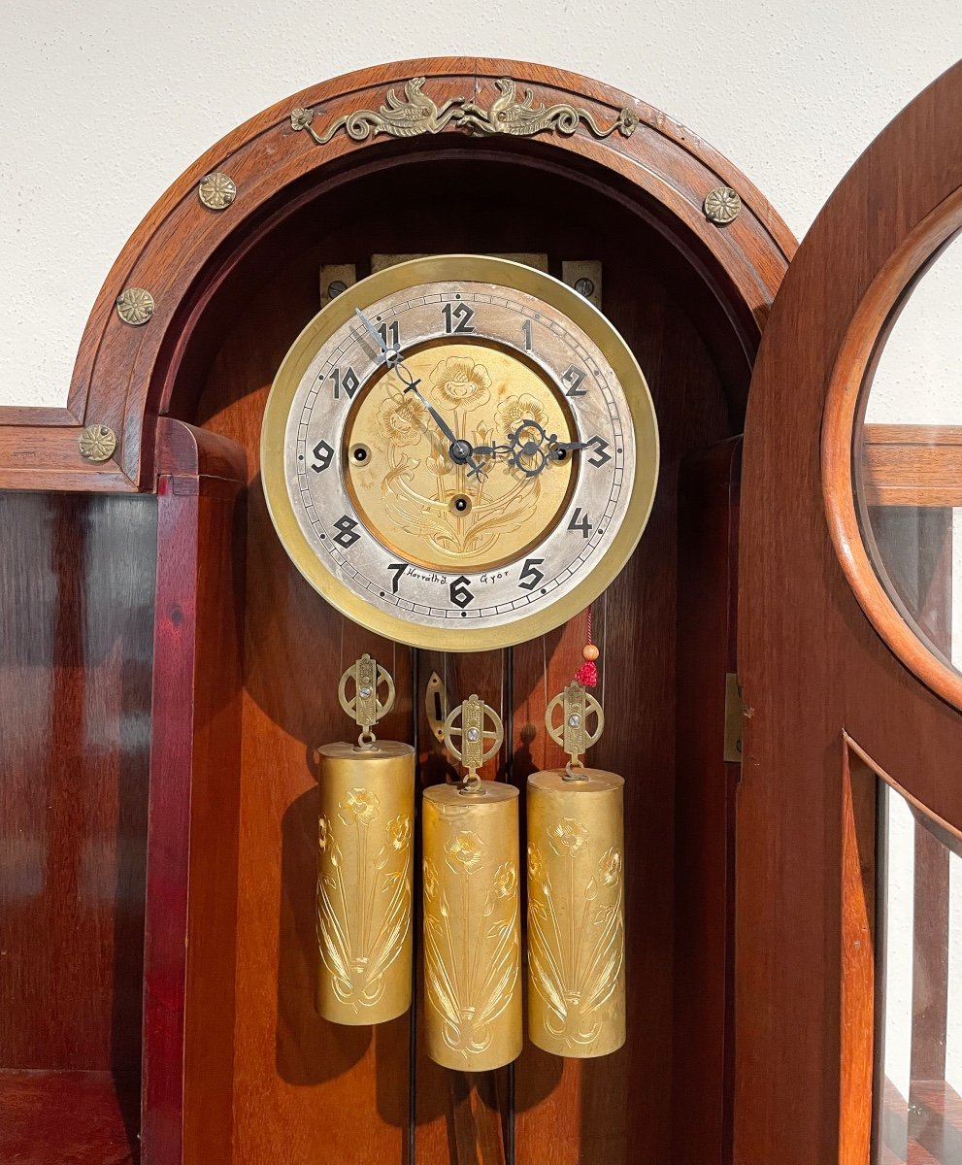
How long would a straight line from the brass weight at (577, 895) to the clock dial at (458, 450) be, in centimeters? Write numbers in words. Answer: twenty-nine centimetres
Tell me the distance from the viewpoint to the brass weight at (577, 895). Report lengths in centimeters. Write numbers in words. Answer: eighty-five centimetres
Estimate the real-world distance between the brass dial bezel at (506, 280) and the surface at (118, 966). Report lengths in centimeters. Write numbers in words. Answer: fifty-six centimetres
From where this photo was taken, how far away is the surface at (252, 721), in centimeters? Write numbers in words. Answer: ninety-six centimetres
